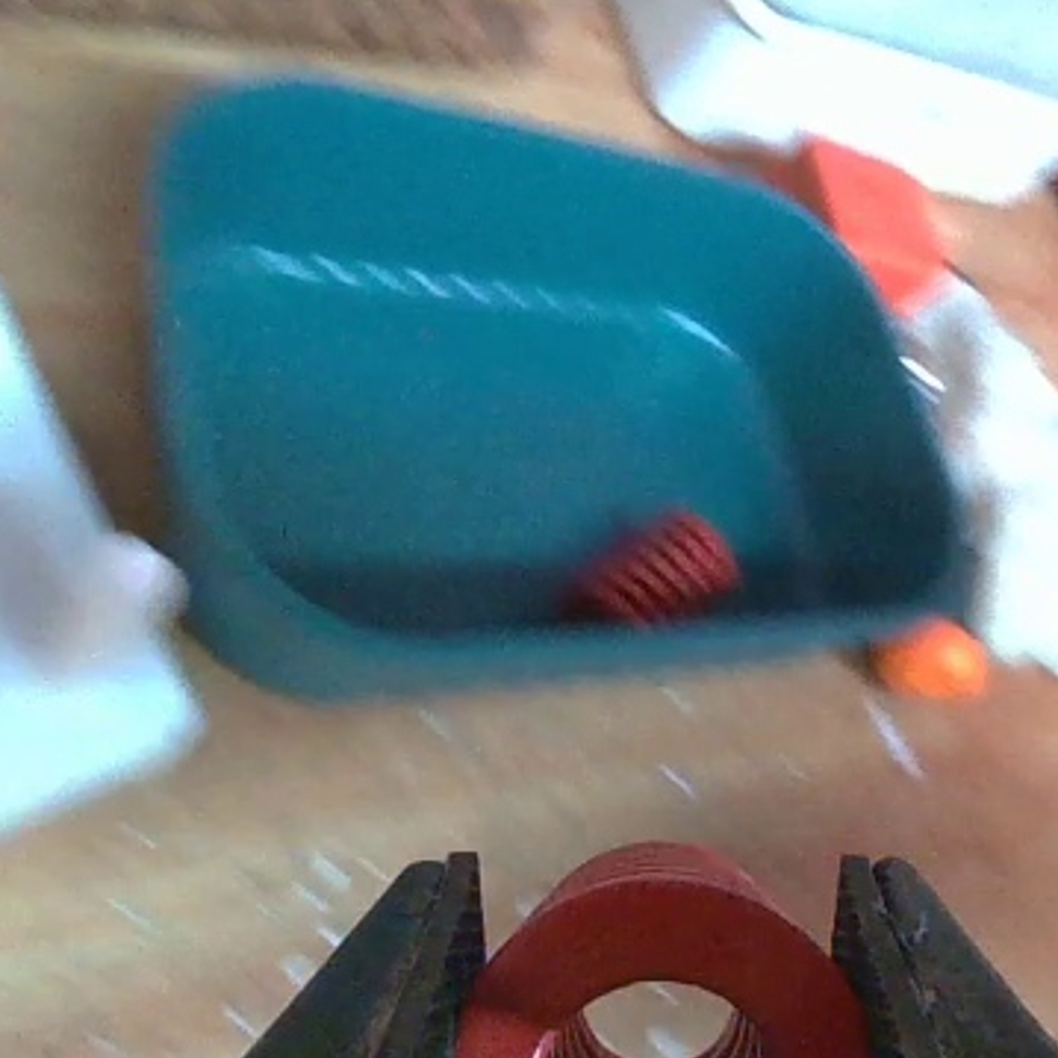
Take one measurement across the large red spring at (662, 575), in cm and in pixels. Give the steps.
Physical size: about 4.8 cm
Endpoints: (585, 619), (724, 542)
Apparent size = sqrt((724 - 585)^2 + (619 - 542)^2) = 159 px
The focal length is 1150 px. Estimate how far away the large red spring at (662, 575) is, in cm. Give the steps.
Depth = focal length * physical size / apparent size = 1150 * 4.8 / 159 = 34.7 cm
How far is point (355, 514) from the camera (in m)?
0.32
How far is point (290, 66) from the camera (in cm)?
38.5
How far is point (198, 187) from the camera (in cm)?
29.2
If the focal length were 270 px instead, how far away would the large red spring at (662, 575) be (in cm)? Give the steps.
Depth = focal length * physical size / apparent size = 270 * 4.8 / 159 = 8.2 cm
